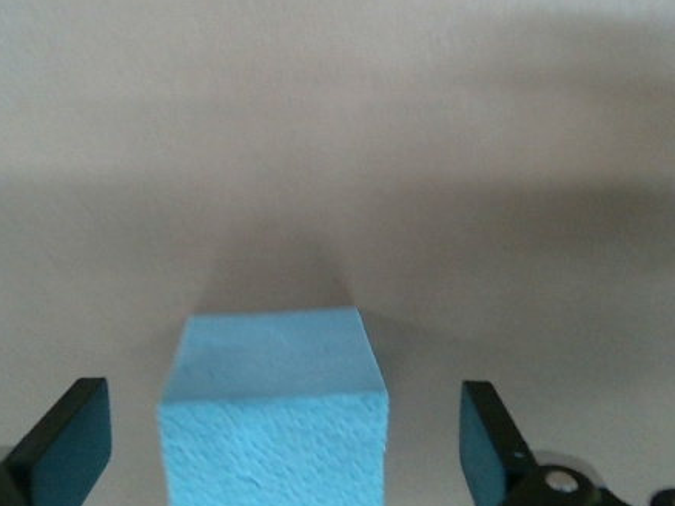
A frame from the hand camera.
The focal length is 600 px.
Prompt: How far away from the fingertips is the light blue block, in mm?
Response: about 17mm

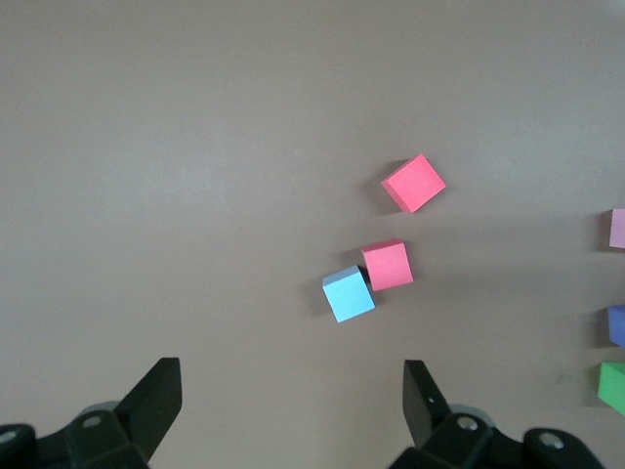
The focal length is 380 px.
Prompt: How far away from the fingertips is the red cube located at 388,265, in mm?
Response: about 407mm

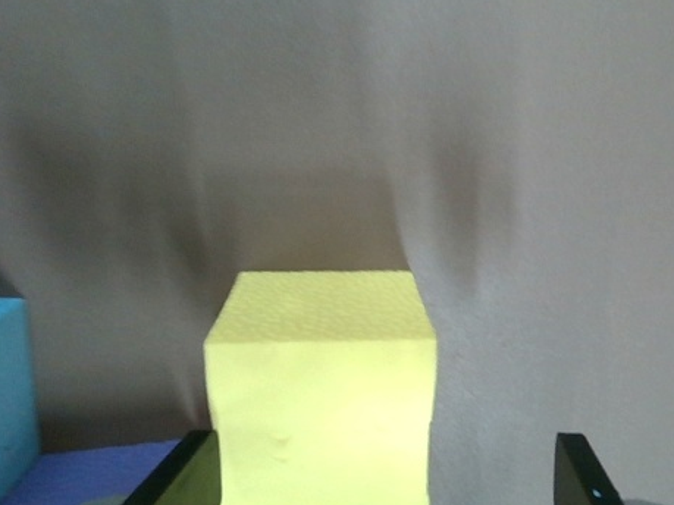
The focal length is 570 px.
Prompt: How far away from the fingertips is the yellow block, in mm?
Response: about 33mm

